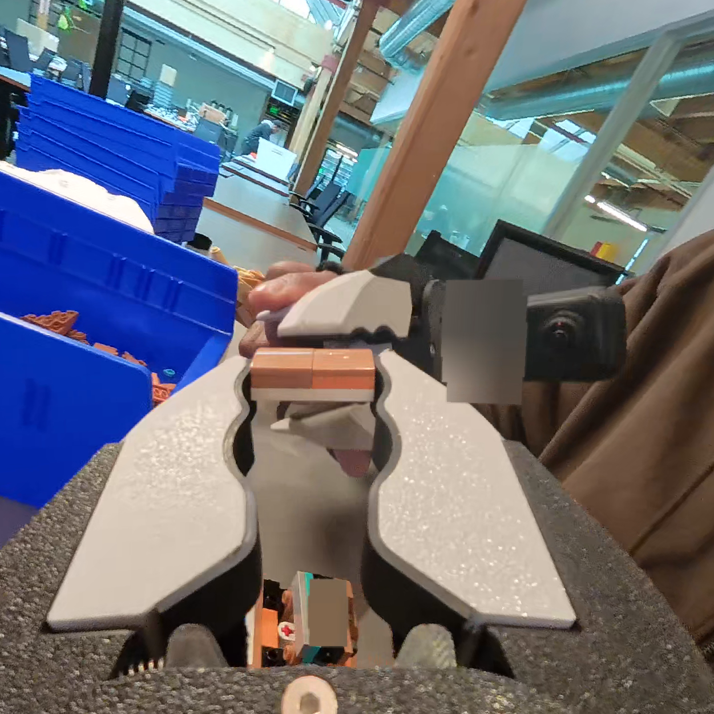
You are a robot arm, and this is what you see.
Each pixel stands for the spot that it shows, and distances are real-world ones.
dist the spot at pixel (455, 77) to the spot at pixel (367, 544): 6 ft
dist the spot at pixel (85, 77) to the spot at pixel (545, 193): 15 ft
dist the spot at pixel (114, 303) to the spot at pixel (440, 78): 5 ft
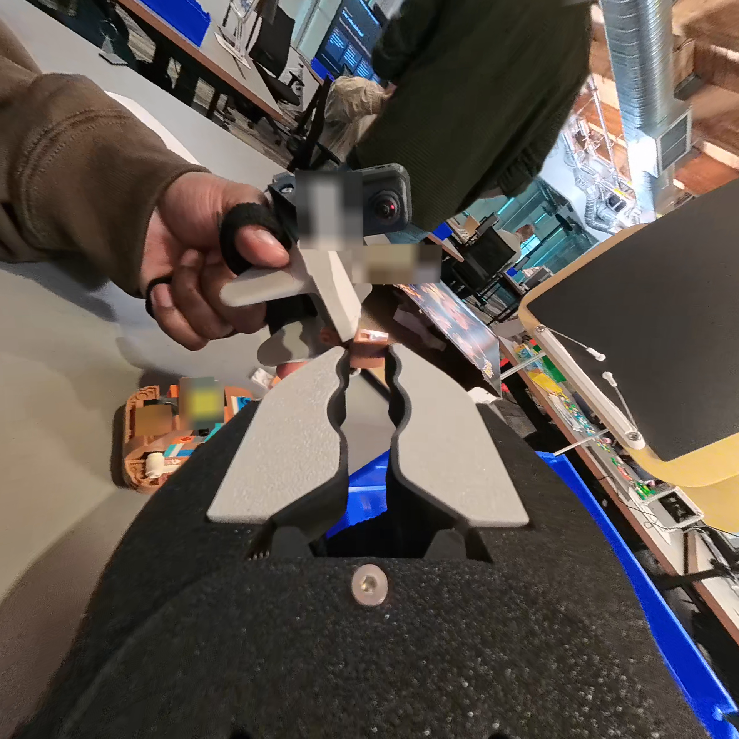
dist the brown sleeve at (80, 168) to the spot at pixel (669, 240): 2 ft
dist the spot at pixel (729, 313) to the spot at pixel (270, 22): 14 ft
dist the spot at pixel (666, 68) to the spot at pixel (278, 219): 14 ft
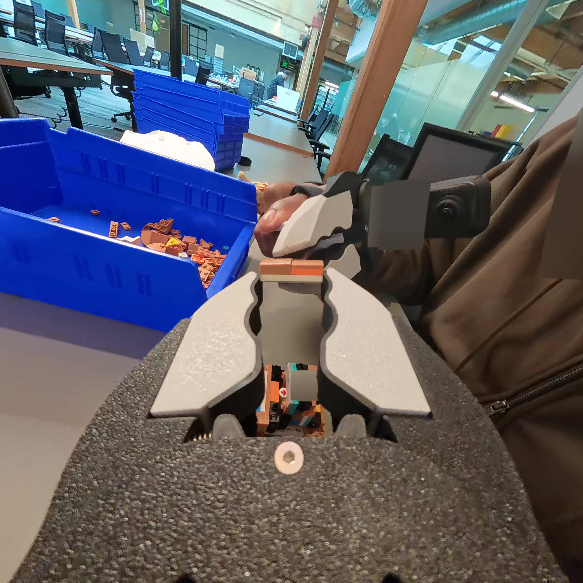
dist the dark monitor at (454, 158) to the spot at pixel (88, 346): 3 ft
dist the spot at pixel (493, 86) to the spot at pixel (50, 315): 11 ft
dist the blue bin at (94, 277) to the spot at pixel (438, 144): 3 ft
